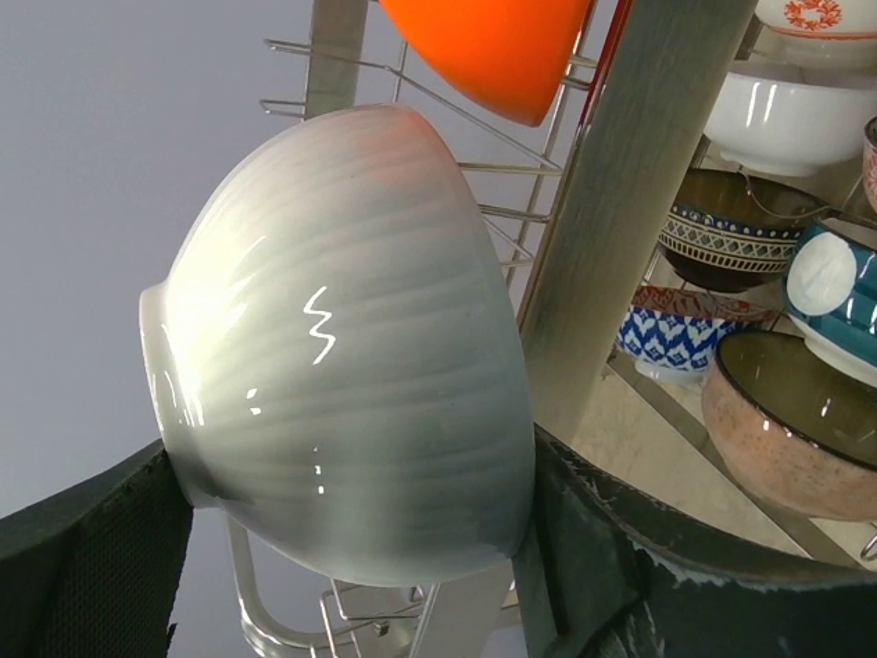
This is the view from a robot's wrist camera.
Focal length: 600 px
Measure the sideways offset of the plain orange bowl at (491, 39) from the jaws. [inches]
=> Right: 0.9 inches.
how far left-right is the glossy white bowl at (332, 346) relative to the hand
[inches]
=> Left: 0.1 inches.
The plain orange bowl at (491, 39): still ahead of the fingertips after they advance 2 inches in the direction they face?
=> No.
